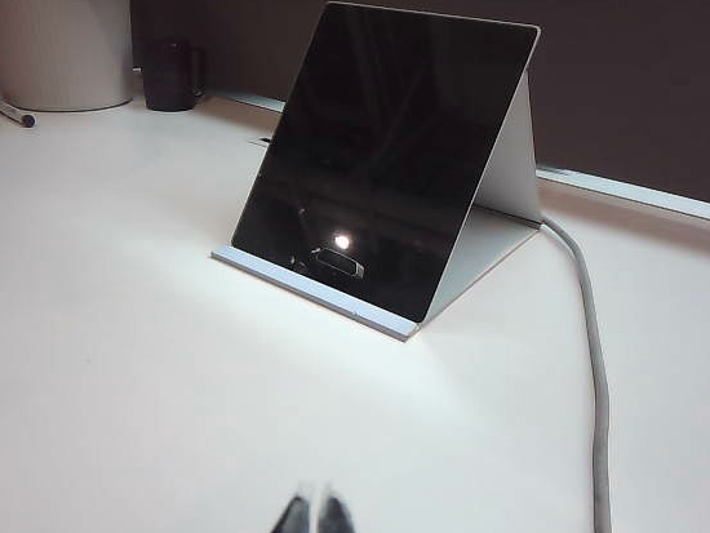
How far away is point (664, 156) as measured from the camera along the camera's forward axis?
65.6cm

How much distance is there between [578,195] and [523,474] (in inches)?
18.01

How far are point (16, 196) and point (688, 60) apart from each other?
0.691m

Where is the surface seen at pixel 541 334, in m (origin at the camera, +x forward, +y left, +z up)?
(0.428, -0.137, -0.050)

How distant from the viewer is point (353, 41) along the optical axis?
500 mm

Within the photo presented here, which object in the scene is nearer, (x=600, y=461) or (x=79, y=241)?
(x=600, y=461)

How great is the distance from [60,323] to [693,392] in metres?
0.423

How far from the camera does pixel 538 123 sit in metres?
0.724

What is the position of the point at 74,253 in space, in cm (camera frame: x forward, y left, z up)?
(50.1, 23.5, 1.1)

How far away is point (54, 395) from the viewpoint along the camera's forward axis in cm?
34.3

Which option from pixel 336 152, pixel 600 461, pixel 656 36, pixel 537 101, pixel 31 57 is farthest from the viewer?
pixel 31 57

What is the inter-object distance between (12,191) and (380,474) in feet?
1.674

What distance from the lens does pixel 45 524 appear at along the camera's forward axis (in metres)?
0.267

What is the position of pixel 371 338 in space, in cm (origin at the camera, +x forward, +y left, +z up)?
(41.2, -1.1, -5.1)

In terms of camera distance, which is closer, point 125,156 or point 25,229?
point 25,229

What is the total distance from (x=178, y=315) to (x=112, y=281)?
7.5 centimetres

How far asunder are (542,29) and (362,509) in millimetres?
585

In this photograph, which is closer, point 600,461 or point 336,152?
point 600,461

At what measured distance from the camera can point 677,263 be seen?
0.538 m

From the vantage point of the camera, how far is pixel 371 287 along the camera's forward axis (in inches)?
17.64

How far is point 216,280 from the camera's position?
473 millimetres

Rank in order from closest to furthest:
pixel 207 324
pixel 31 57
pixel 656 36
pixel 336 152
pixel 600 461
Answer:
1. pixel 600 461
2. pixel 207 324
3. pixel 336 152
4. pixel 656 36
5. pixel 31 57

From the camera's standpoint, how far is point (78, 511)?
27.4cm
